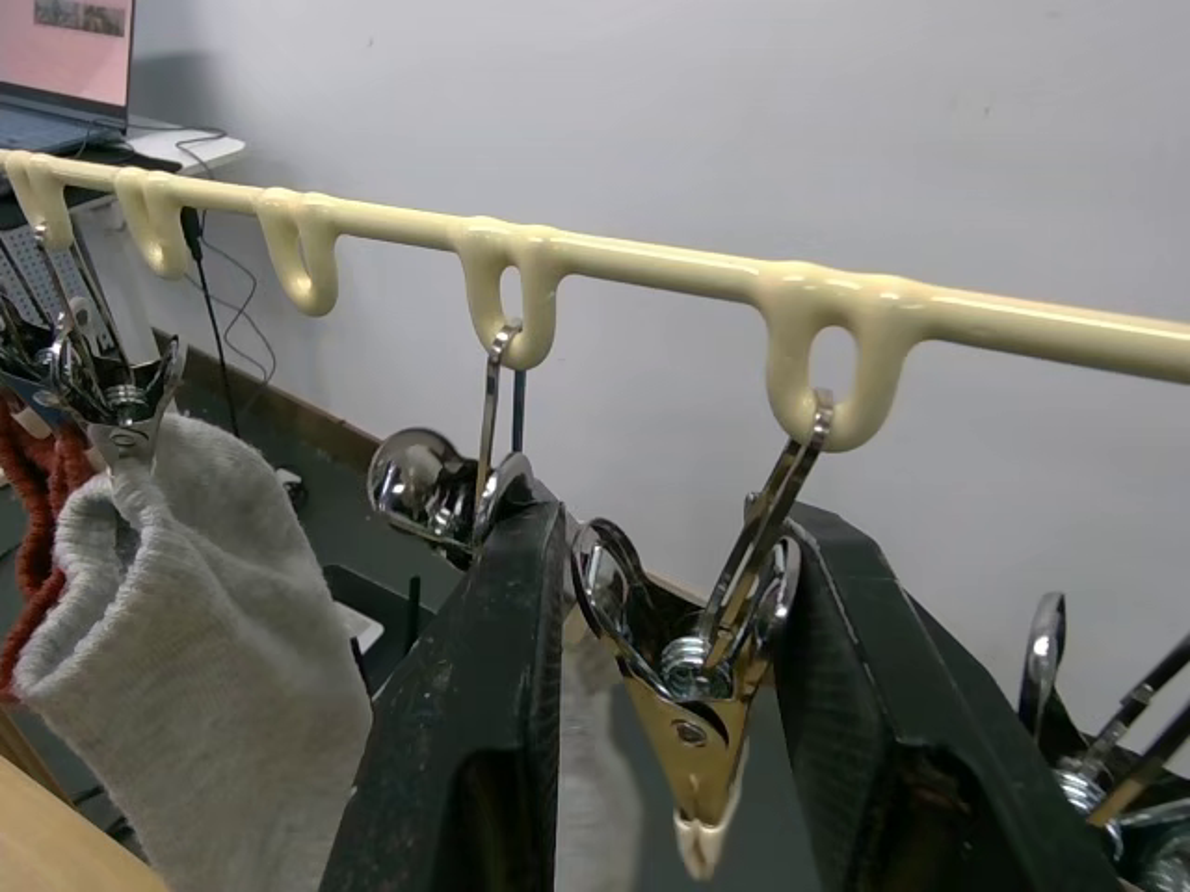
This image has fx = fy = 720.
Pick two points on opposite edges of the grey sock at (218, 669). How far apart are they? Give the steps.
True span ≈ 6.7 cm
Opposite edges: (93, 772), (326, 583)
Apparent span = √((326 − 93)² + (772 − 583)²) = 300 px
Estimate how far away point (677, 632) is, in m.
0.09
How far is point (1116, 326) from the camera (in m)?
0.07
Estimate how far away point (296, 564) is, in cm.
19.0
